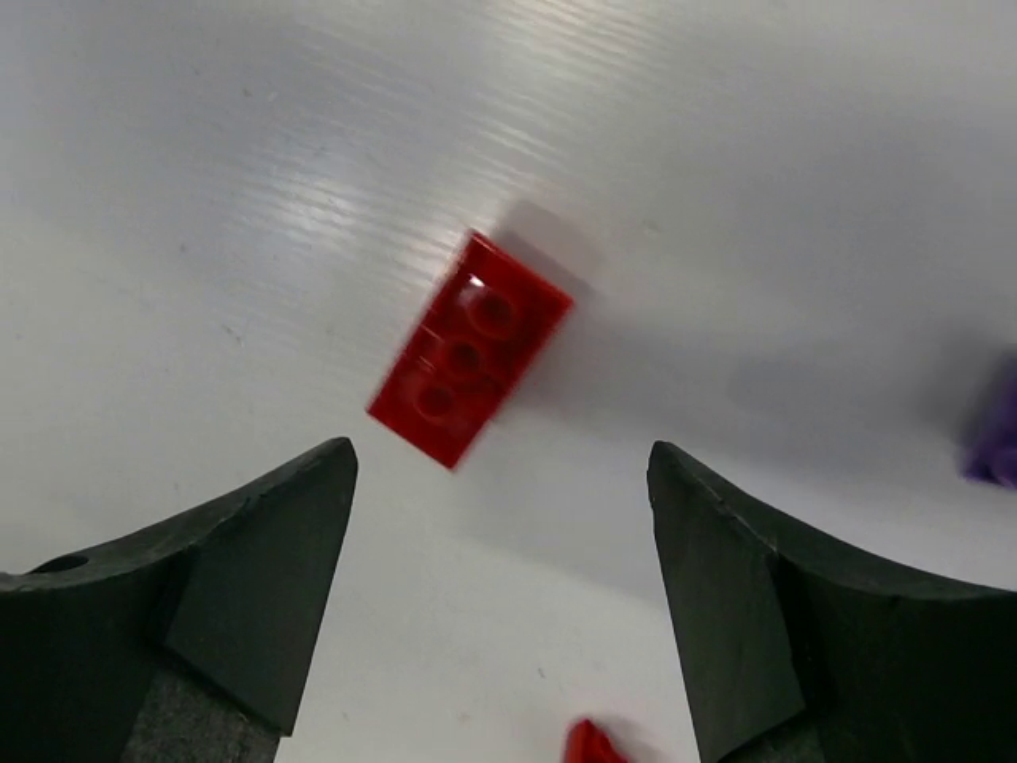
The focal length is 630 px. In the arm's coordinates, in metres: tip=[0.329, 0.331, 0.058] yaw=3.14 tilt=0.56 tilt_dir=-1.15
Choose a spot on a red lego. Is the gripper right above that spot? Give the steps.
Red lego: pixel (493, 313)
Spot straight below the gripper: (539, 392)
Offset right in the picture: about -0.008 m
Offset up in the picture: about 0.028 m
Picture right, in the arm's axes = (cos(yaw), sin(yaw)) = (cos(3.14), sin(3.14)) = (-1.000, 0.002)
Picture up, in the arm's axes = (-sin(yaw), cos(yaw)) = (-0.002, -1.000)
Move = offset right * picture right + offset up * picture up = -0.008 * (-1.000, 0.002) + 0.028 * (-0.002, -1.000) = (0.008, -0.028) m
Goal = tip + move = (0.329, 0.331) + (0.008, -0.028) = (0.337, 0.303) m
Distance to move = sqrt(0.008^2 + (-0.028)^2) = 0.029 m
Lined up (within 0.02 m)? 0.029 >= 0.02, so no
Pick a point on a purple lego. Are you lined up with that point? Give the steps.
Purple lego: pixel (990, 461)
Spot straight below the gripper: (539, 392)
Offset right in the picture: about 0.119 m
Offset up in the picture: about -0.007 m
Picture right, in the arm's axes = (cos(yaw), sin(yaw)) = (cos(3.14), sin(3.14)) = (-1.000, 0.002)
Picture up, in the arm's axes = (-sin(yaw), cos(yaw)) = (-0.002, -1.000)
Move = offset right * picture right + offset up * picture up = 0.119 * (-1.000, 0.002) + (-0.007) * (-0.002, -1.000) = (-0.119, 0.007) m
Goal = tip + move = (0.329, 0.331) + (-0.119, 0.007) = (0.210, 0.338) m
Distance to move = sqrt((-0.119)^2 + 0.007^2) = 0.119 m
Lined up (within 0.02 m)? 0.119 >= 0.02, so no
